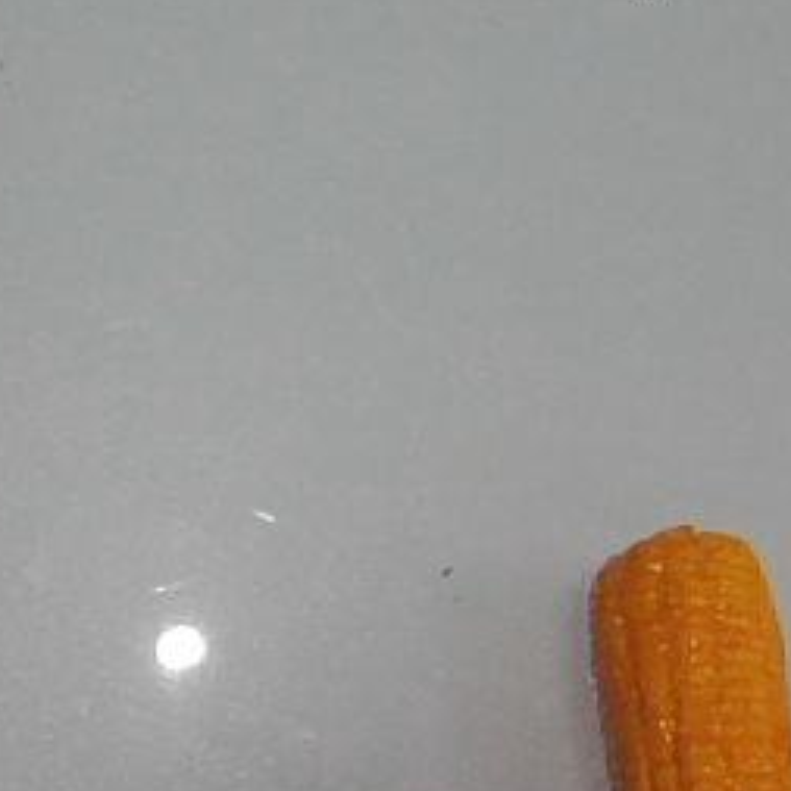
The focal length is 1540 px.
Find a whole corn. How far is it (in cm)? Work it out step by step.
Location: (683, 614)
Edge pixels: (604, 731), (789, 704)
Size in pixels = √((789 − 604)² + (731 − 704)²) = 187 px
Real size ≈ 4.1 cm
Distance from the camera = focal length × real size / size in pixels = 1540 × 4.1 / 187 = 33.8 cm
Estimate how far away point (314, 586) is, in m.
0.417
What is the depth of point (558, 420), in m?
0.439
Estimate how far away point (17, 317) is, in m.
0.484
